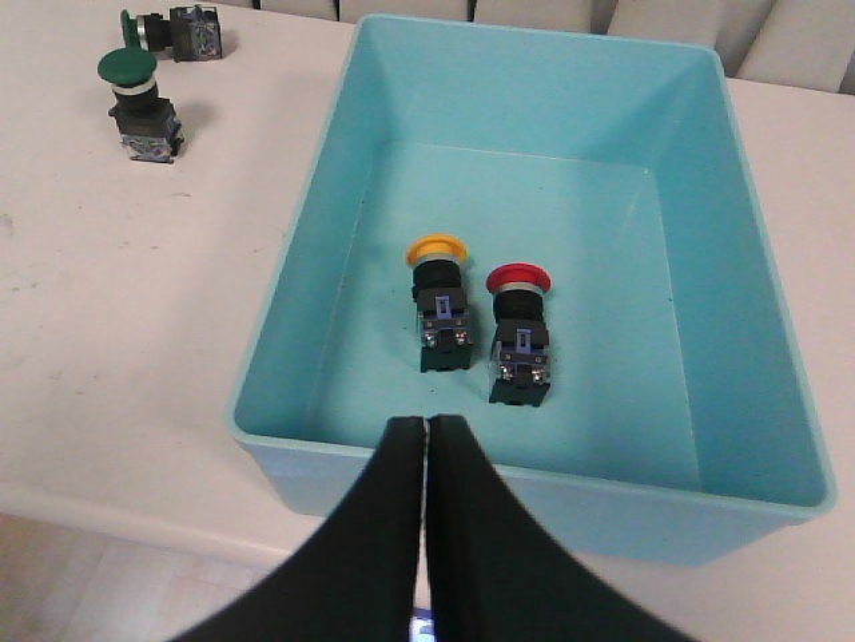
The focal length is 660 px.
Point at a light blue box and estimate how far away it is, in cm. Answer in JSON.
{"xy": [583, 157], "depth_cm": 50.5}
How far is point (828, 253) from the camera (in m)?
0.469
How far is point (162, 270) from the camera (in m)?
0.436
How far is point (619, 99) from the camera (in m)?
0.466
